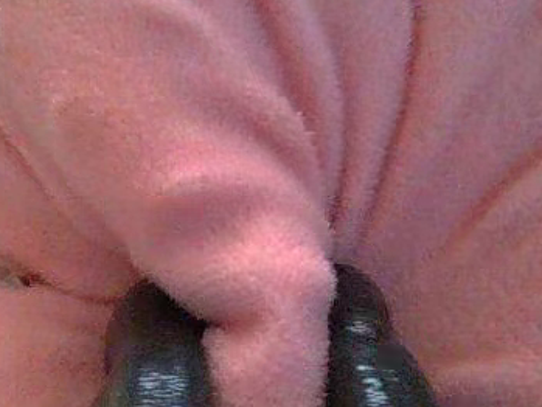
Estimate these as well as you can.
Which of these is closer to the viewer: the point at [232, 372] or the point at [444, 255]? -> The point at [232, 372]
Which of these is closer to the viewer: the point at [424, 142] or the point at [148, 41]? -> The point at [148, 41]
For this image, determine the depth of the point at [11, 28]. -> About 0.078m
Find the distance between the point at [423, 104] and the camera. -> About 0.095m
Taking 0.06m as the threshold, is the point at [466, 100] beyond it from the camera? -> Yep
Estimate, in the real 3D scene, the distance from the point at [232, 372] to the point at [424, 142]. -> About 0.049m
